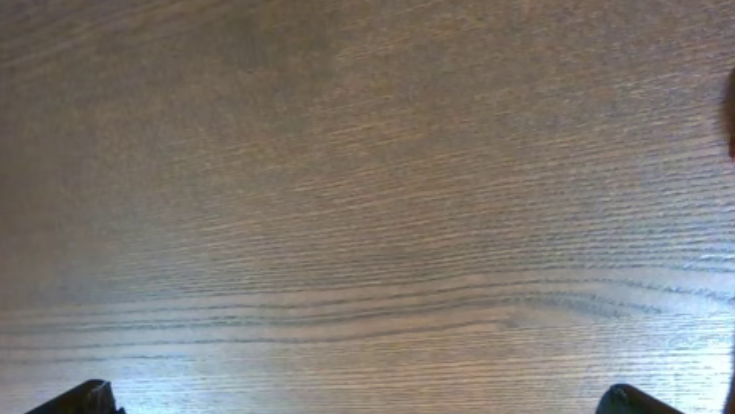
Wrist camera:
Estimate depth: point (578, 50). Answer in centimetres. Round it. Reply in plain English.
21cm from the camera.

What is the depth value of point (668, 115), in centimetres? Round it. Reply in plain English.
It's 21cm away.

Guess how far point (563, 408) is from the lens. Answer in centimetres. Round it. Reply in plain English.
Approximately 24cm.

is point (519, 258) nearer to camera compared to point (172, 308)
yes

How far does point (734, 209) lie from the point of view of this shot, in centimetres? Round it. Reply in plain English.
About 21cm from the camera.

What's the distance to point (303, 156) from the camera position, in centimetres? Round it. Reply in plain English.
The camera is 25cm from point (303, 156).

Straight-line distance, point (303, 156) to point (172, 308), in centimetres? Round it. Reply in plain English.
Around 12cm.

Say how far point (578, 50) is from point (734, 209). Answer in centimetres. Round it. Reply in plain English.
approx 9cm

